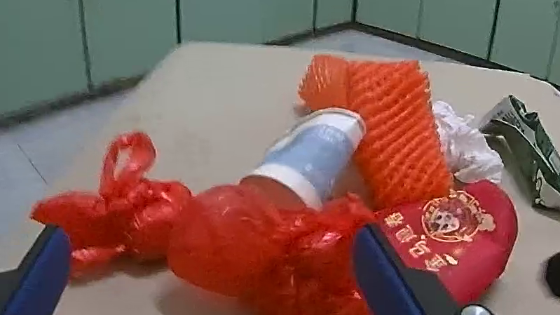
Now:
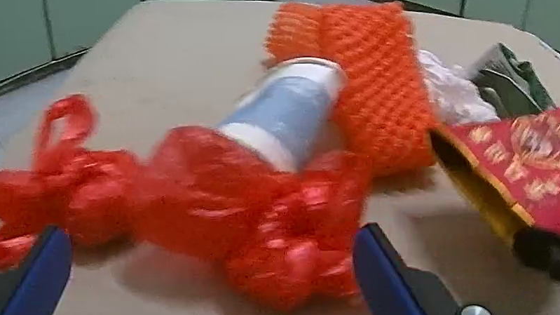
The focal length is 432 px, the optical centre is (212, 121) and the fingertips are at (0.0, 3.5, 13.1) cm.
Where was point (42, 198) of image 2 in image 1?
[107, 217]
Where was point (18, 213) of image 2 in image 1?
[86, 229]
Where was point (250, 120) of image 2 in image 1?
[283, 162]
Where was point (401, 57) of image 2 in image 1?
[417, 109]
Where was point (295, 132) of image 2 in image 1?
[321, 174]
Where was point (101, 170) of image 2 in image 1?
[159, 196]
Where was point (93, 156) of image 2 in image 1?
[151, 184]
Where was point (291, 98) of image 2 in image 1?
[319, 144]
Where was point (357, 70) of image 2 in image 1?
[377, 120]
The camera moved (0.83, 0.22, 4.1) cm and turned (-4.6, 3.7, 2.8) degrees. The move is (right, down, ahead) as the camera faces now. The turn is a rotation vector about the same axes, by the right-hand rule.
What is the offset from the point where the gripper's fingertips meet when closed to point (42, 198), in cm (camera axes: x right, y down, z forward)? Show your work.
Same point in image 1: (107, 217)
Lens distortion: too large to triangulate
Depth by eye ≈ 18.5 cm
Right of the camera ≈ -7.8 cm
Down from the camera ≈ 3.5 cm
From the fingertips = (right, down, depth) - fingertips = (-7.8, 3.5, 18.5) - (0.0, 3.5, 13.1) = (-7.8, 0.0, 5.4) cm
Between the fingers? no
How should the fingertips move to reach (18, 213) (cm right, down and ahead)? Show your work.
Same point in image 1: (86, 229)
Lens distortion: too large to triangulate
Depth by eye ≈ 18.6 cm
Right of the camera ≈ -9.2 cm
Down from the camera ≈ 4.4 cm
From the fingertips = (right, down, depth) - fingertips = (-9.2, 4.4, 18.6) - (0.0, 3.5, 13.1) = (-9.2, 0.9, 5.5) cm
Between the fingers? no
